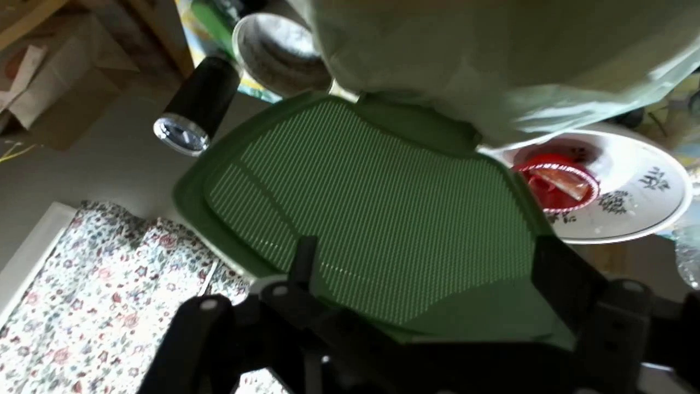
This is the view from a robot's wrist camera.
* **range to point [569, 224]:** 78.6 cm
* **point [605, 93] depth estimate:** 28.6 cm
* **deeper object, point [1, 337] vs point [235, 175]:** Point [1, 337]
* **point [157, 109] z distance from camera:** 168.4 cm
